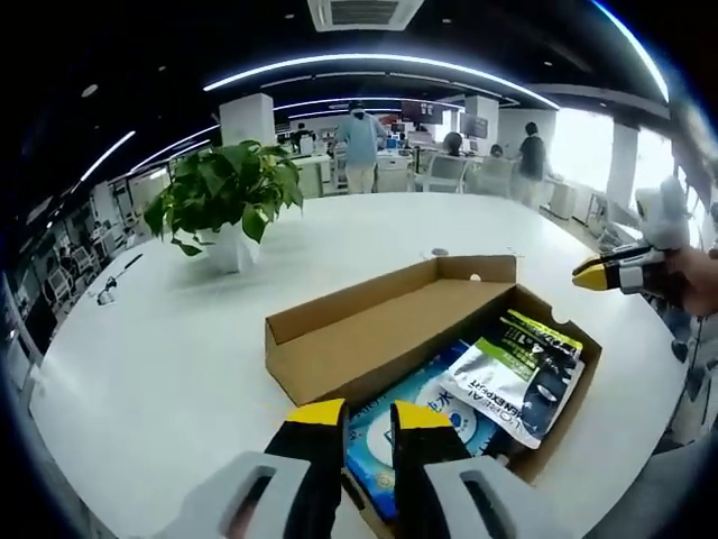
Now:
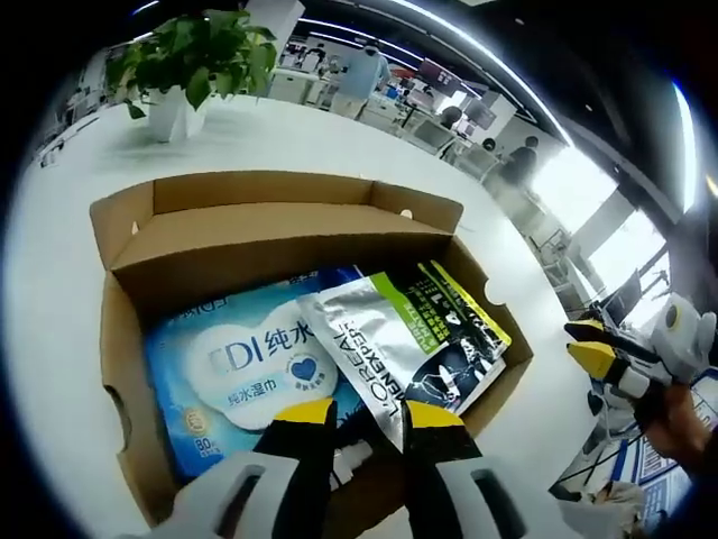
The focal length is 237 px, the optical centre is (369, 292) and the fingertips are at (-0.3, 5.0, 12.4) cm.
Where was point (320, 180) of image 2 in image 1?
[398, 275]
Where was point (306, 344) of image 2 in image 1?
[450, 404]
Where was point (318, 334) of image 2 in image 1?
[458, 395]
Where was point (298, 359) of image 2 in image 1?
[449, 416]
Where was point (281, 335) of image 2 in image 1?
[431, 405]
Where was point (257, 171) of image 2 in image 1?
[342, 289]
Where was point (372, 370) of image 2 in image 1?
[497, 405]
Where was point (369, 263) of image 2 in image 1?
[468, 331]
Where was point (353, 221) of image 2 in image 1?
[444, 308]
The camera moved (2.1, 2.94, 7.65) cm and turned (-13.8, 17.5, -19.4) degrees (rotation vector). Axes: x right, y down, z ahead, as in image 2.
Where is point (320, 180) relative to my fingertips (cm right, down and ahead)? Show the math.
Match in image 1: (398, 275)
Lens distortion: too large to triangulate
Depth ≈ 27.4 cm
Right of the camera ≈ -6.4 cm
Down from the camera ≈ -14.4 cm
Offset = (right, down, depth) - fingertips = (-6.4, -14.4, 27.4) - (-0.3, 5.0, 12.4) = (-6.1, -19.4, 15.0) cm
Between the fingers? no
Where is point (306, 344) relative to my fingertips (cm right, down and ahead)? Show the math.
Match in image 1: (450, 404)
Lens distortion: too large to triangulate
Depth ≈ 14.6 cm
Right of the camera ≈ -4.1 cm
Down from the camera ≈ 3.3 cm
Offset = (right, down, depth) - fingertips = (-4.1, 3.3, 14.6) - (-0.3, 5.0, 12.4) = (-3.8, -1.7, 2.2) cm
Between the fingers? no
